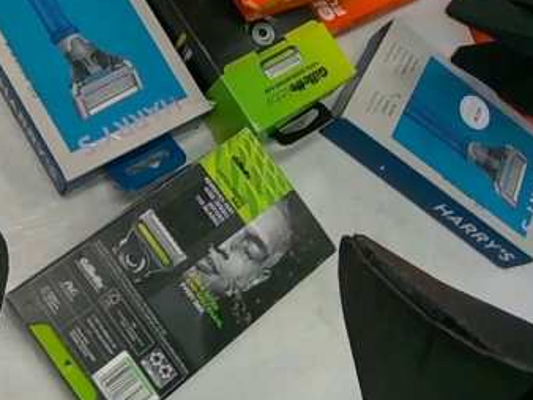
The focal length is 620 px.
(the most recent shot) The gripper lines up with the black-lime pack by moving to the left.
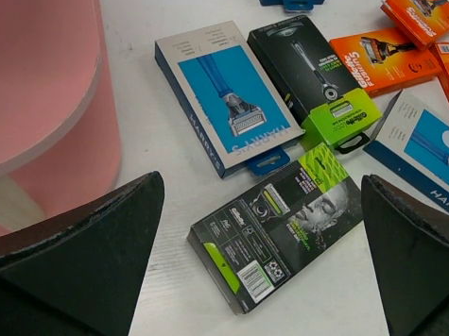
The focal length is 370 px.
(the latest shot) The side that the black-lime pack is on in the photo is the right.
